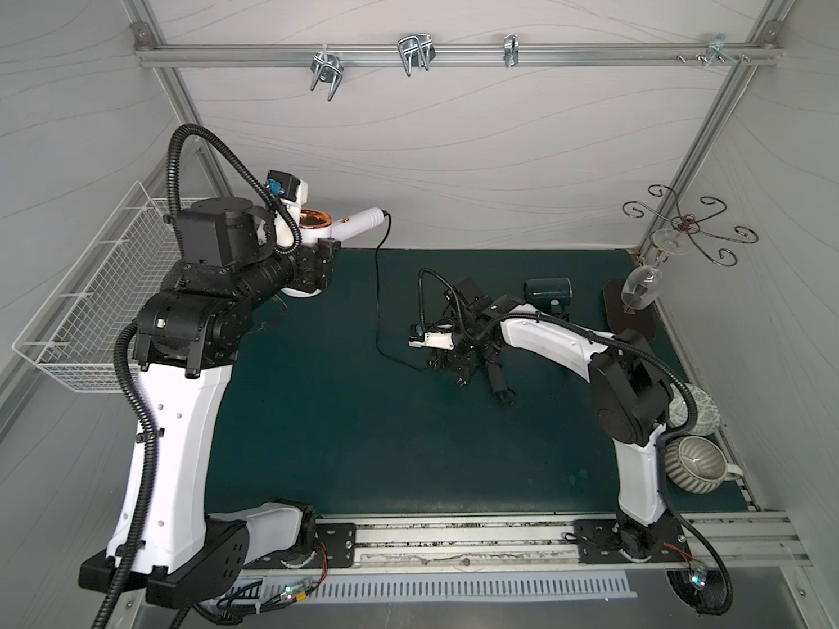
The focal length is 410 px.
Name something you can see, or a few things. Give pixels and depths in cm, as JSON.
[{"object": "green hair dryer", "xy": [561, 288], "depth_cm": 106.5}, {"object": "grey dryer black cord", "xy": [463, 382], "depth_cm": 95.5}, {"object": "grey hair dryer", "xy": [491, 348], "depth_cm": 97.7}, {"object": "black ornate jewelry stand", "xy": [682, 235], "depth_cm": 85.2}, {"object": "white slotted cable duct", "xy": [324, 588], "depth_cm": 71.0}, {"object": "aluminium top rail", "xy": [769, 54], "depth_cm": 80.4}]
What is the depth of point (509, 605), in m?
0.707
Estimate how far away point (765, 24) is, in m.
0.789
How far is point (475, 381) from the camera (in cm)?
97.7
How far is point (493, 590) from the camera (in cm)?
71.0
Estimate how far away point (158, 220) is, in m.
0.799
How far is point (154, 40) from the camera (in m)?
0.789
